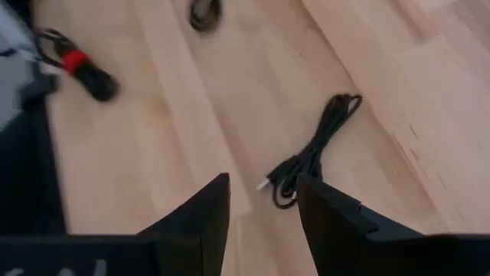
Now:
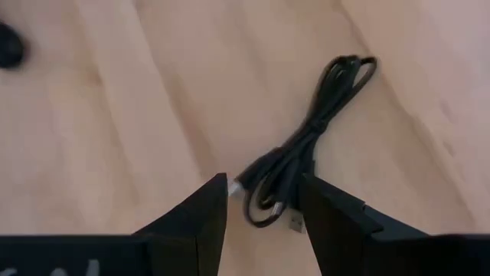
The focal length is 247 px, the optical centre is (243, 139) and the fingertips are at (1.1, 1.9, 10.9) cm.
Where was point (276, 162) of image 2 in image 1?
[293, 166]
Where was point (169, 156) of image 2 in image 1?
[216, 161]
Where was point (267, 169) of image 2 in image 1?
[287, 170]
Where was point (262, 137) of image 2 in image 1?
[281, 147]
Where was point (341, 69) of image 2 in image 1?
[337, 102]
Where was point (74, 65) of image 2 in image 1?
[150, 99]
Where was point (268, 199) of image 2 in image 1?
[288, 191]
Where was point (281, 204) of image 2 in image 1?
[296, 194]
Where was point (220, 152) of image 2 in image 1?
[253, 158]
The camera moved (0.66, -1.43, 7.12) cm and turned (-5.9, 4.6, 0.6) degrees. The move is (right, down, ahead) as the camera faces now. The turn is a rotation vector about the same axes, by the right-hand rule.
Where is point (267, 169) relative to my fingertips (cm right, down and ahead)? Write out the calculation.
Same point in image 1: (287, 170)
Lens distortion: small
Corrected for the turn = (287, 170) rotated by (5.9, -4.6, -0.6) degrees = (267, 144)
Shift in y = 144 - 169 = -25 px
Pixels from centre = 144 - 139 = 5 px
Depth = (focal length * move down - pixels from centre * move ahead) / shift = (247 * (-1.43) - 5 * 7.12) / (-25) = (-353.21 - 35.6) / (-25) = -388.81 / (-25) = 15.6 cm
Right of the camera = (x - centre x) * depth / focal length = (267 - 243) * 15.6 / 247 = 1.5 cm
Down from the camera = (y - centre y) * depth / focal length = (169 - 139) * 15.6 / 247 = 1.9 cm
From the fingertips = (right, down, depth) - fingertips = (1.5, 1.9, 15.6) - (1.1, 1.9, 10.9) = (0.4, 0.0, 4.7) cm
Between the fingers? no
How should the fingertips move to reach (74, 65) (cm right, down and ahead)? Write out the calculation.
Same point in image 1: (150, 99)
Lens distortion: small
Corrected for the turn = (150, 99) rotated by (5.9, -4.6, -0.6) degrees = (124, 72)
Shift in x = 124 - 74 = 50 px
Pixels from centre = 124 - 243 = -119 px
Depth = (focal length * move right - pixels from centre * move ahead) / shift = (247 * 0.66 - (-119) * 7.12) / 50 = (163.02 - (-847.28)) / 50 = 1010.3 / 50 = 20.2 cm
Right of the camera: about -14.0 cm
Down from the camera: about -6.1 cm
From the fingertips = (right, down, depth) - fingertips = (-14.0, -6.1, 20.2) - (1.1, 1.9, 10.9) = (-15.1, -8.0, 9.3) cm
Between the fingers? no
